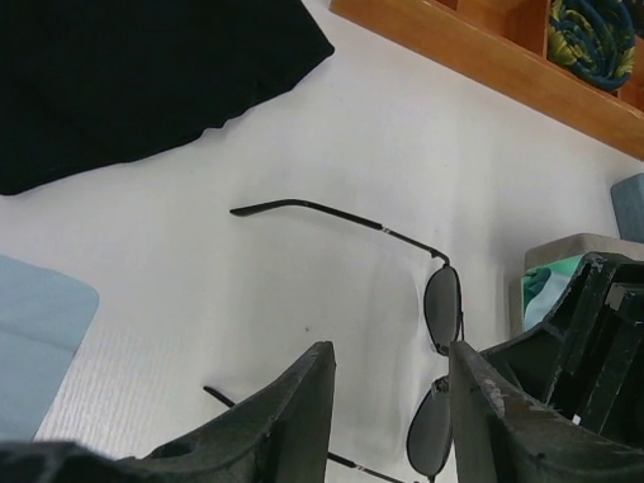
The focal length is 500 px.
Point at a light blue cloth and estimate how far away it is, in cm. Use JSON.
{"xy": [38, 311], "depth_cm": 26.3}
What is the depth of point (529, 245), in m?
0.419
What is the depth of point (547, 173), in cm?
44.6
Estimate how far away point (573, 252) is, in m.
0.337
